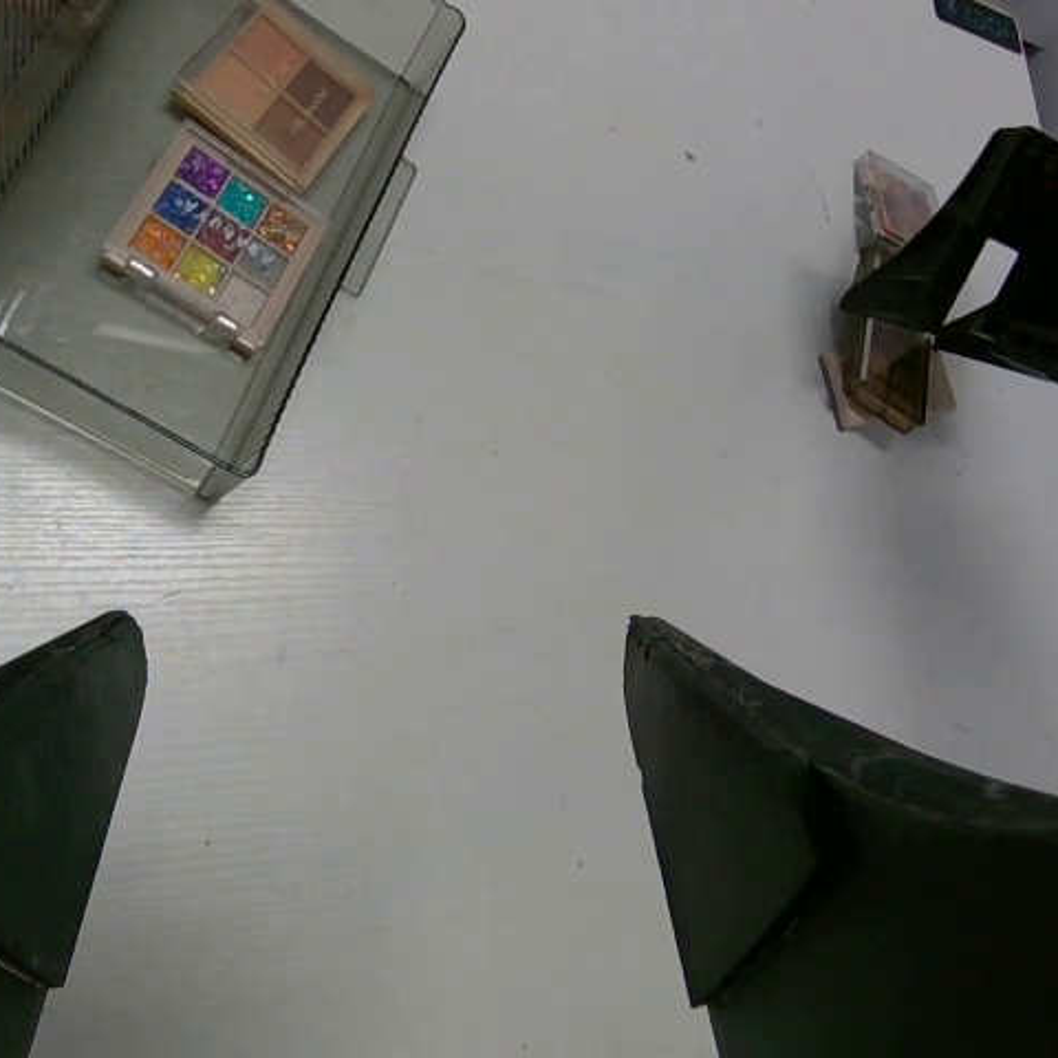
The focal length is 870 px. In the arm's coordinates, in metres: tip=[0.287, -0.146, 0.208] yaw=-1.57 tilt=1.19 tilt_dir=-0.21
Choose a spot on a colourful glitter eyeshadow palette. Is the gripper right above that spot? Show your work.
Colourful glitter eyeshadow palette: at (214, 236)
Where the gripper would land: (155, 701)
Offset right in the image ≈ 0.005 m
Offset up in the image ≈ 0.186 m
Image right, in the arm's axes = (cos(yaw), sin(yaw)) = (cos(-1.57), sin(-1.57)) = (0.001, -1.000)
Image up, in the arm's axes = (-sin(yaw), cos(yaw)) = (1.000, 0.001)
Move = offset right * image right + offset up * image up = 0.005 * (0.001, -1.000) + 0.186 * (1.000, 0.001) = (0.186, -0.005) m
Goal = tip + move = (0.287, -0.146) + (0.186, -0.005) = (0.473, -0.151) m
Distance to move = sqrt(0.186^2 + (-0.005)^2) = 0.186 m
Lined up (within 0.02 m)? 0.186 >= 0.02, so no
